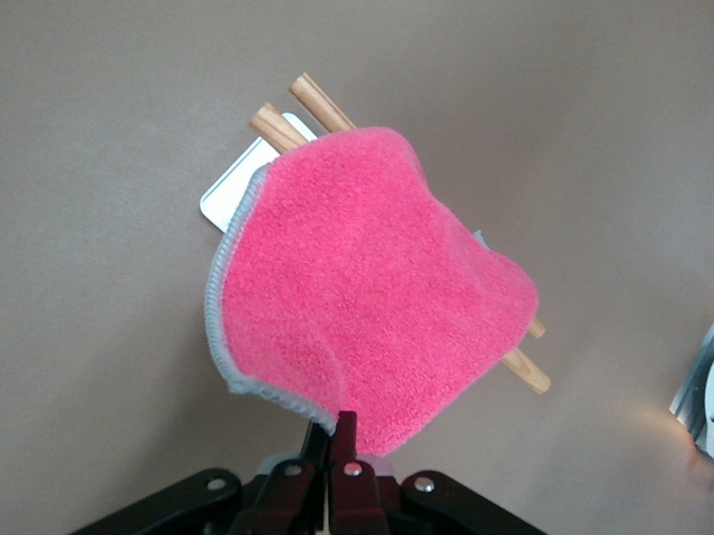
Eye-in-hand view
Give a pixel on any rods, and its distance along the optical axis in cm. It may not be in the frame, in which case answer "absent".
(x=308, y=105), 24.4 cm

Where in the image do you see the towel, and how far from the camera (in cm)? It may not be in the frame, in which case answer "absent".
(x=367, y=291), 18.6 cm

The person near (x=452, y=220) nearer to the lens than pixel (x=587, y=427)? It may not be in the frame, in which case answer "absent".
absent

